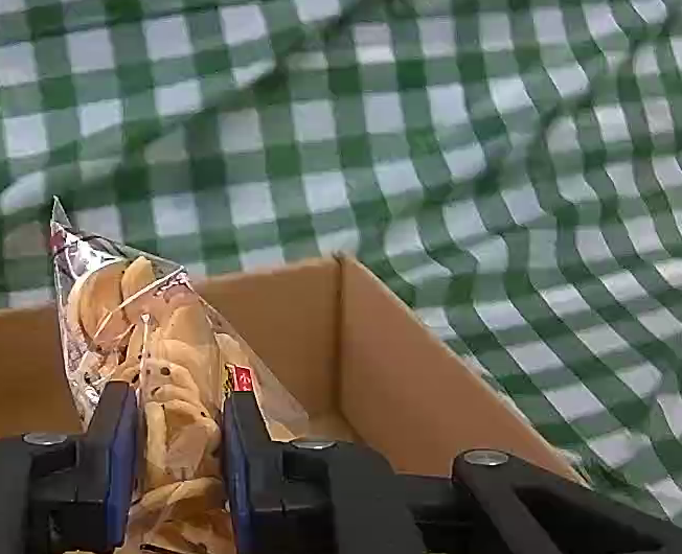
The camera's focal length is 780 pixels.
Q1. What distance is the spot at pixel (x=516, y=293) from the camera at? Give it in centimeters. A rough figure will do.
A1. 63 centimeters

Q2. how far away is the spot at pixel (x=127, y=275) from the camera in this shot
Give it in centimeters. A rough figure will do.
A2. 16 centimeters

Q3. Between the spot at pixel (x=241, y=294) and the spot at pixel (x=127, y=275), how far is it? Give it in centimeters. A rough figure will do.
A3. 25 centimeters

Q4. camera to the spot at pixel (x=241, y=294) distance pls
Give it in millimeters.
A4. 407 millimeters

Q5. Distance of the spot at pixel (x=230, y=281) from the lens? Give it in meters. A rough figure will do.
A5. 0.40 meters

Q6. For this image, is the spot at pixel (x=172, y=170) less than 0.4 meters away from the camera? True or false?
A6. false

